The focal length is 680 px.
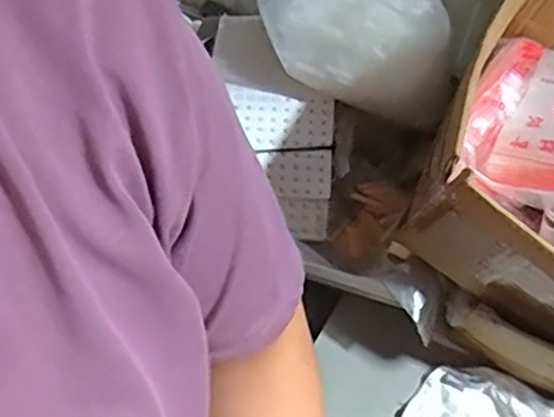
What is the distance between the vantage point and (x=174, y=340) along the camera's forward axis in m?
0.278

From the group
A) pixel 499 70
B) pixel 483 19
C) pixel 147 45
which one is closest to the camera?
pixel 147 45

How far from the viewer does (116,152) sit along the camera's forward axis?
0.789 feet

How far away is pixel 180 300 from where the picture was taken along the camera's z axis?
0.901 feet

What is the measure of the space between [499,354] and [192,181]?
39.6cm

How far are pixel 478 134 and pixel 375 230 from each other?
140 mm

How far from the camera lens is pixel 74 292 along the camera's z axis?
0.237 m

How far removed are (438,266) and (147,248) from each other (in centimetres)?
32.7

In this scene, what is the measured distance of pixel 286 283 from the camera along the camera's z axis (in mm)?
407

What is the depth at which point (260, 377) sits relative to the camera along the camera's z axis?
40.2 centimetres

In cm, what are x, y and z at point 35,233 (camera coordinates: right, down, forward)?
(-7.8, 0.8, 22.6)

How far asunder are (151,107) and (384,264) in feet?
1.256

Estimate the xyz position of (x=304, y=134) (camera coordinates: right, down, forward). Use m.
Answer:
(0.025, -0.069, 0.631)

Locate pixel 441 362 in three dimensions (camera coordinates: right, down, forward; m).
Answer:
(0.152, 0.142, 0.623)

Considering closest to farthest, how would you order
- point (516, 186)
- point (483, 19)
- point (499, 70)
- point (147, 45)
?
1. point (147, 45)
2. point (516, 186)
3. point (499, 70)
4. point (483, 19)

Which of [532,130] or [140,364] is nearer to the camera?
[140,364]

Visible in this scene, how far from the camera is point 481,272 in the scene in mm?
500

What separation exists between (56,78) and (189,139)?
56 mm

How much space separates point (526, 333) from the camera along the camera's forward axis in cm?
51.6

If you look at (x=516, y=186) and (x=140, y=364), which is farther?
(x=516, y=186)

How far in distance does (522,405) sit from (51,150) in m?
0.494

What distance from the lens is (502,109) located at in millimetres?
541

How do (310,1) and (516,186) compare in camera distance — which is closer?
(516,186)
